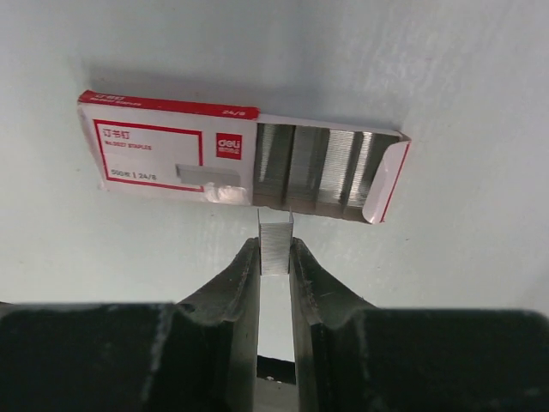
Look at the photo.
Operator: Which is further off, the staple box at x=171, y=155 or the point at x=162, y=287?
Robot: the point at x=162, y=287
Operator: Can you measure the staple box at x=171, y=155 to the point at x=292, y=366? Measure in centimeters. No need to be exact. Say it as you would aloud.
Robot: eighteen centimetres
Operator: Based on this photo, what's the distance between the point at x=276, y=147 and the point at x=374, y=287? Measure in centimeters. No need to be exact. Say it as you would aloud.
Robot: ten centimetres
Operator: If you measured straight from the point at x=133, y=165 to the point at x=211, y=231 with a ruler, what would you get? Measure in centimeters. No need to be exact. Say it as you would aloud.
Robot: five centimetres
